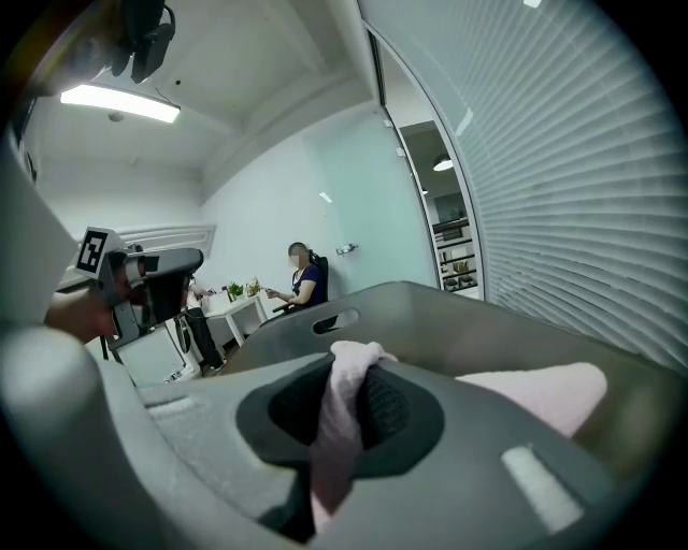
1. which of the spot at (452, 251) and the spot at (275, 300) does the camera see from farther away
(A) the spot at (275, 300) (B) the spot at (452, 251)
(A) the spot at (275, 300)
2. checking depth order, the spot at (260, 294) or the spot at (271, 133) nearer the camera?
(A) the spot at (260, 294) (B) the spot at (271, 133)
(B) the spot at (271, 133)
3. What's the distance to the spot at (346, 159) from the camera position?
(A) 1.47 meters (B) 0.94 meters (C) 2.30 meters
(A) 1.47 meters
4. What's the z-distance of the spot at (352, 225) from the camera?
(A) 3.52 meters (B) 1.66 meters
(B) 1.66 meters
